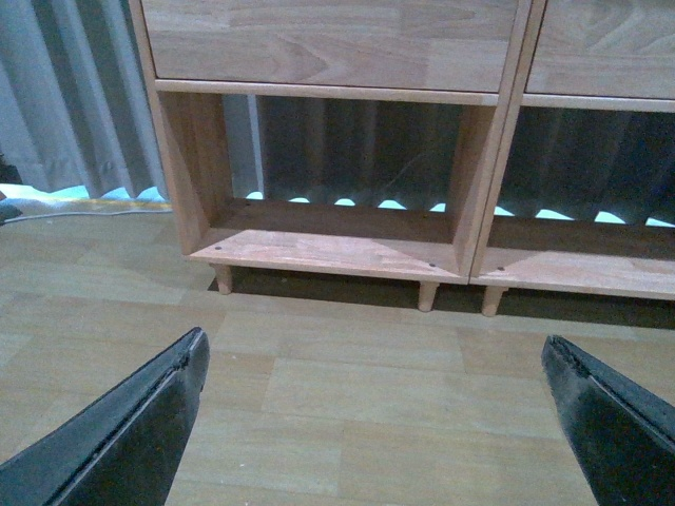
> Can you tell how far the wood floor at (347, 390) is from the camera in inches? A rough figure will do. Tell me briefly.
Around 29 inches.
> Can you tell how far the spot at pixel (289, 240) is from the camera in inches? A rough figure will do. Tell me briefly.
Around 38 inches.
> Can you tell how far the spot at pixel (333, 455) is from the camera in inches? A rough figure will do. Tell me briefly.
Around 25 inches.
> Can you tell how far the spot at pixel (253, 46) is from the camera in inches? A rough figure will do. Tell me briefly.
Around 25 inches.
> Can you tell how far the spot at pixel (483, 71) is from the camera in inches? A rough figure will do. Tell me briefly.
Around 25 inches.
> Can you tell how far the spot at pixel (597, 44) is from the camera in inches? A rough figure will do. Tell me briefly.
Around 23 inches.
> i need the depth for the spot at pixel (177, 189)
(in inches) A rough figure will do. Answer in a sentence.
That's 32 inches.
